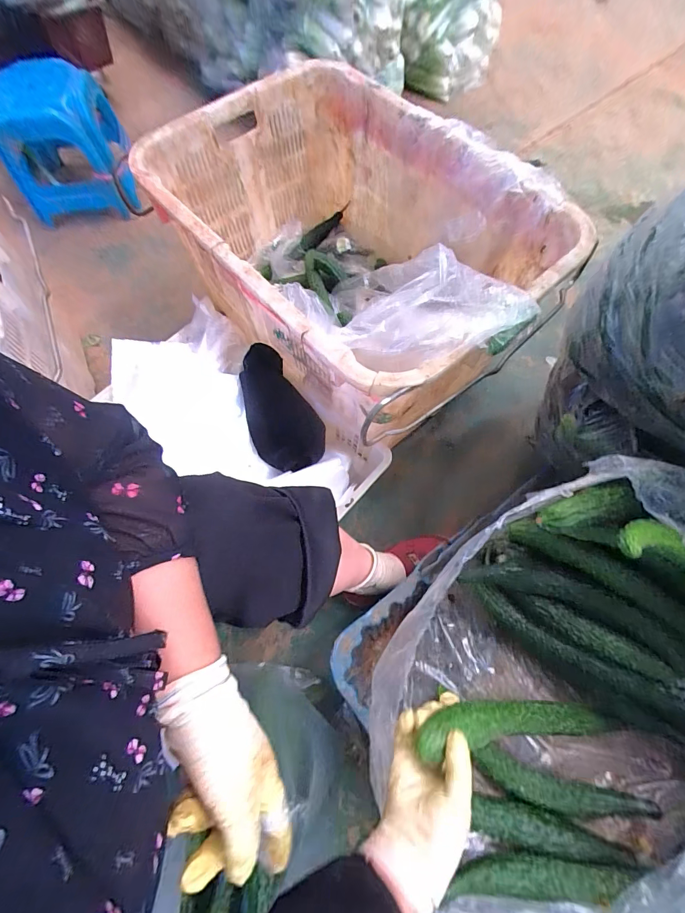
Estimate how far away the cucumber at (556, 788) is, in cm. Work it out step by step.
Edge pixels: (475, 751), (658, 818)
Physical size ≈ 24.5 cm
Size in the image = √((658 - 475)² + (818 - 751)²) = 195 px
Focal length ≈ 380 px
Depth = focal length · physical size / size in the image = 380 · 24.5 / 195 = 47.7 cm
